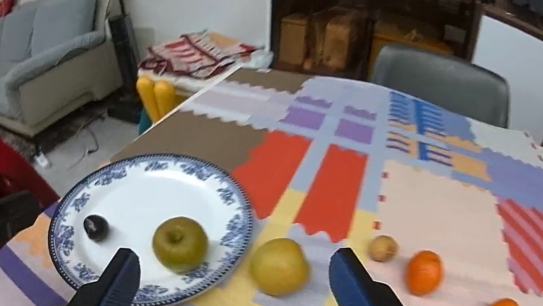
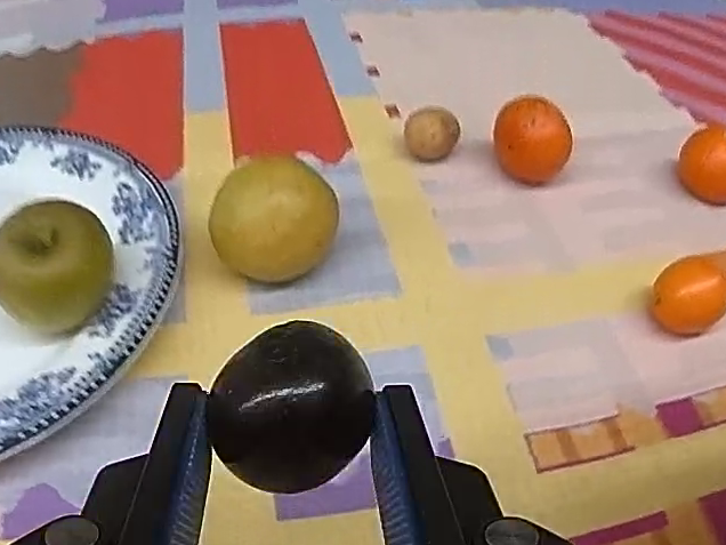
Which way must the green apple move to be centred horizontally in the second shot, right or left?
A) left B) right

B) right

